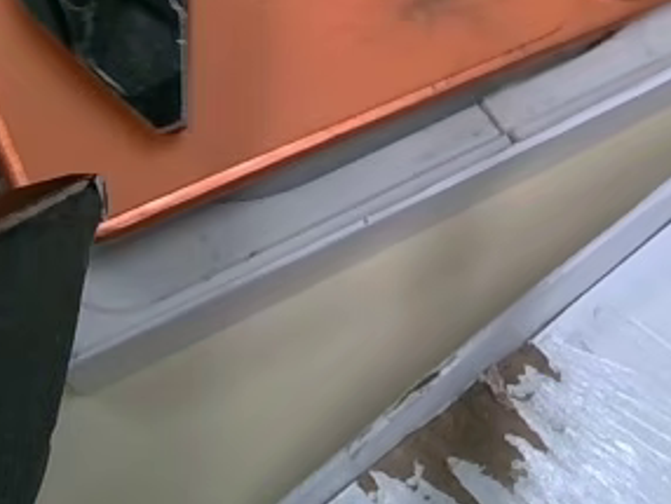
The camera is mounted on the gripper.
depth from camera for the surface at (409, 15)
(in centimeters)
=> 16.3 cm
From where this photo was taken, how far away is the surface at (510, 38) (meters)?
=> 0.167 m
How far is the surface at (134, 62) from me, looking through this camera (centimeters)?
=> 13.9 cm
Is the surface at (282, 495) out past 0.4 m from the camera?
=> no
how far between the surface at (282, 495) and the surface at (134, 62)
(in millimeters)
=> 82 mm
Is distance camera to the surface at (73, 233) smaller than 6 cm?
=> no
